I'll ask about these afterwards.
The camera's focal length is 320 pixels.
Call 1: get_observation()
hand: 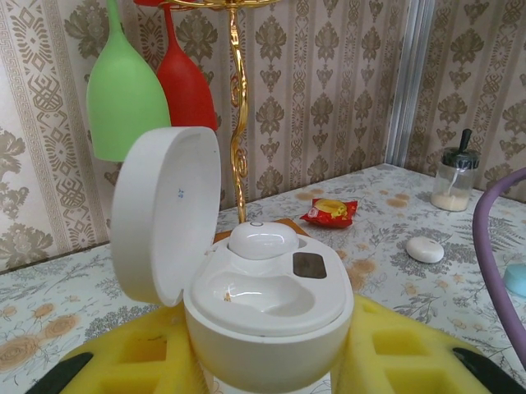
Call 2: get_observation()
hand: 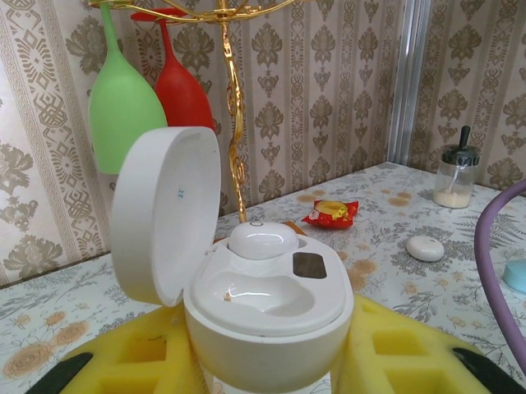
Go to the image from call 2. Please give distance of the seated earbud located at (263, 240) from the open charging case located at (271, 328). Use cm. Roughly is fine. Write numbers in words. Three centimetres.
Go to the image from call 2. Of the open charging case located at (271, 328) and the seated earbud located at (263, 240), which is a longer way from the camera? The seated earbud.
